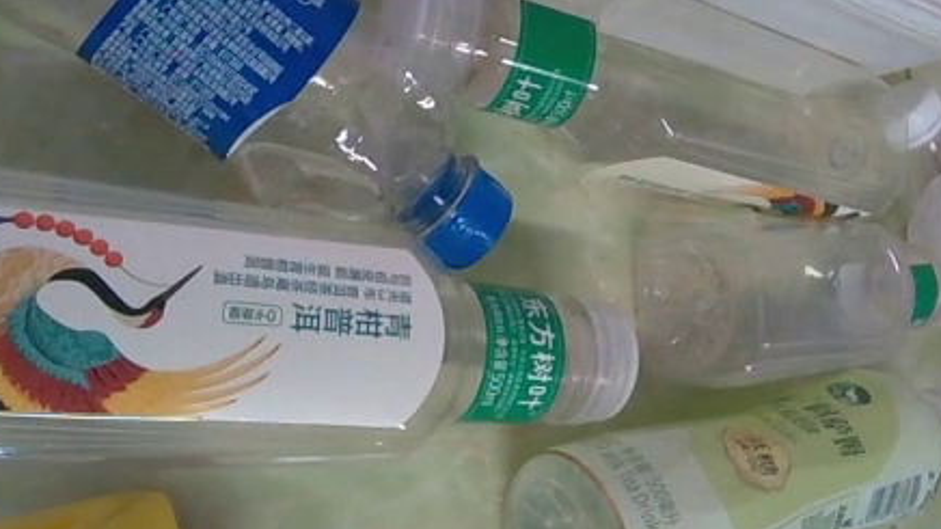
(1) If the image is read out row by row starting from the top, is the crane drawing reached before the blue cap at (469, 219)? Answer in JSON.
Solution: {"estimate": "no"}
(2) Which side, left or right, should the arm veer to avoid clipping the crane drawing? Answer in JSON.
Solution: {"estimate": "right"}
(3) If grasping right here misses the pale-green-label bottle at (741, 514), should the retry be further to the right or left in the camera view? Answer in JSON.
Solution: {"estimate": "right"}
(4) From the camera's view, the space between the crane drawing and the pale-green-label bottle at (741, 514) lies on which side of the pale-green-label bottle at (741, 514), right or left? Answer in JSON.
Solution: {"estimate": "left"}
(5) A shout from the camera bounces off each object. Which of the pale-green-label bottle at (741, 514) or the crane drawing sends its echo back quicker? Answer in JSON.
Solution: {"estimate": "the crane drawing"}
